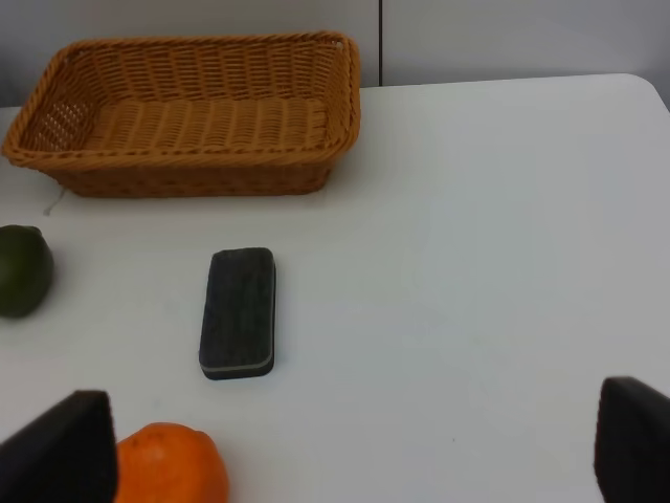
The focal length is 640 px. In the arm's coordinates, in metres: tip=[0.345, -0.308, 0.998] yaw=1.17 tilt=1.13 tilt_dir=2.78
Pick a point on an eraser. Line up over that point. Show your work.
Eraser: pixel (238, 311)
Where the gripper would land: below the image
Error right in the image ≈ -0.081 m
Error up in the image ≈ 0.213 m
Image right, in the arm's axes = (cos(yaw), sin(yaw)) = (cos(1.17), sin(1.17)) = (0.390, 0.921)
Image up, in the arm's axes = (-sin(yaw), cos(yaw)) = (-0.921, 0.390)
Move = error right * image right + error up * image up = -0.081 * (0.390, 0.921) + 0.213 * (-0.921, 0.390) = (-0.228, 0.008) m
Target = tip + move = (0.345, -0.308) + (-0.228, 0.008) = (0.117, -0.300) m
Distance to move = sqrt((-0.228)^2 + 0.008^2) = 0.228 m
Lined up to begin with (within 0.02 m)? 0.228 >= 0.02, so no
